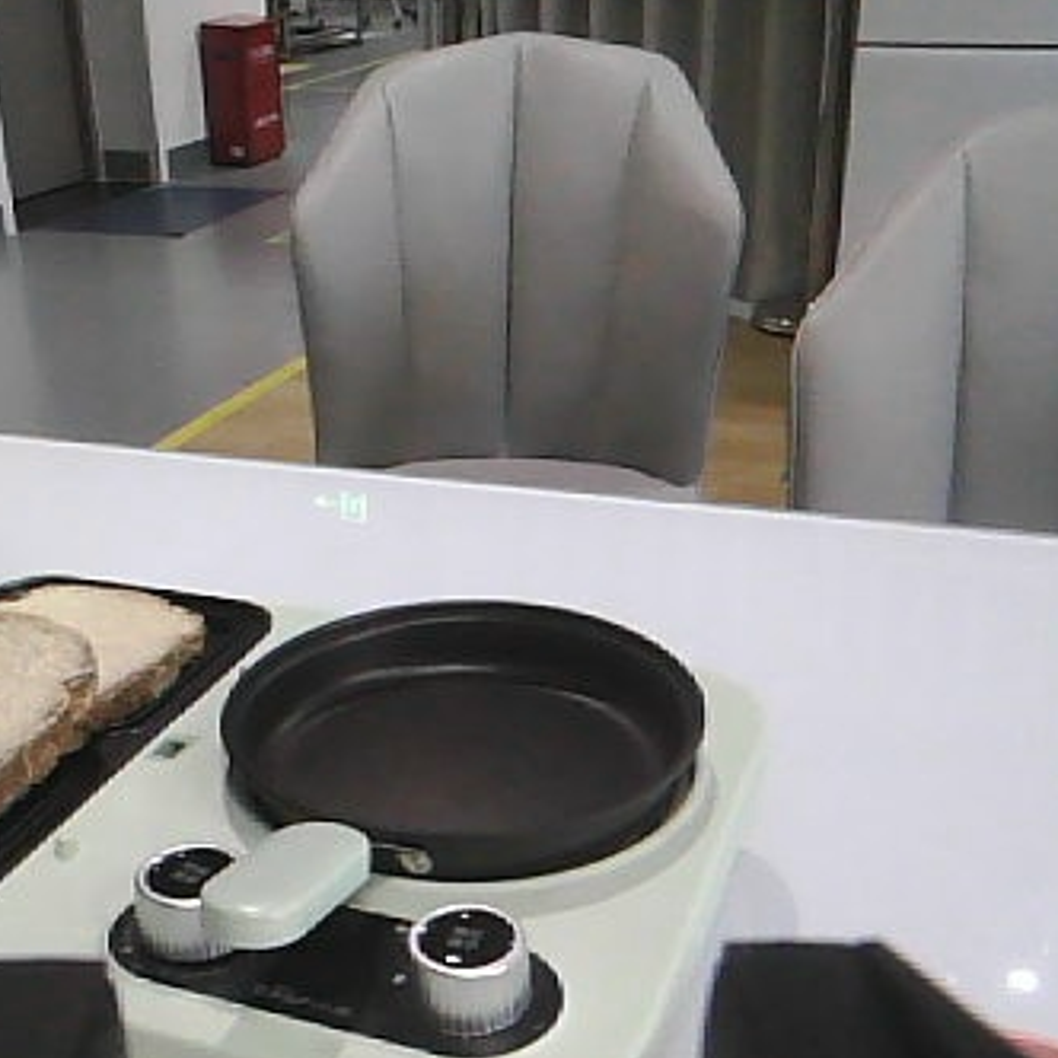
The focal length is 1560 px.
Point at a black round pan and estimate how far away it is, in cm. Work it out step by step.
Location: (495, 737)
Edge pixels: (224, 740), (699, 740)
Size in the image = 699 - 224 = 475 px
Physical size ≈ 15.7 cm
Depth = focal length × physical size / size in the image = 1560 × 15.7 / 475 = 51.6 cm
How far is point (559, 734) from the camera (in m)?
0.558
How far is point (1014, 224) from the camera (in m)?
1.219
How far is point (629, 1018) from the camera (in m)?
0.416
